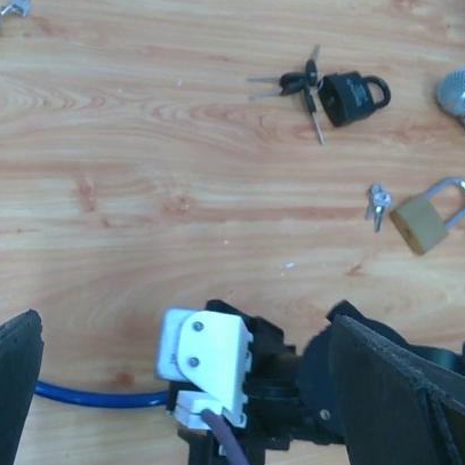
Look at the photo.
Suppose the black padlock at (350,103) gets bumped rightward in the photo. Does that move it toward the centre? no
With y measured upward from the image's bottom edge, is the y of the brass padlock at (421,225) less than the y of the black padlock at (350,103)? yes
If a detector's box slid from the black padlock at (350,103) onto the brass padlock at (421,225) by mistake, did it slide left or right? right
